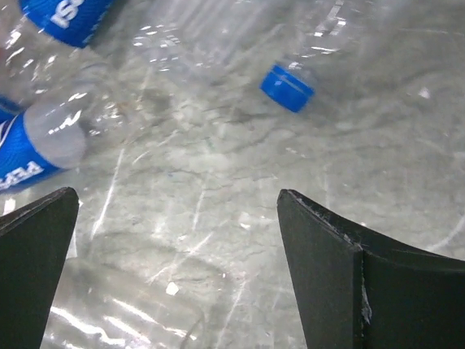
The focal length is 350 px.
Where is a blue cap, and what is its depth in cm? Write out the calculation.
Pixel: (284, 88)
Edges: (266, 75), (305, 103)
Size in pixels = sqrt((305 - 266)**2 + (103 - 75)**2) = 48 px
True size ~ 2.9 cm
Distance from the camera = focal length * true size / size in pixels = 350 * 2.9 / 48 = 21.1 cm
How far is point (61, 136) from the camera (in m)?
0.254
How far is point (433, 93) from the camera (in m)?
0.210
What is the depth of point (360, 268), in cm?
7.8
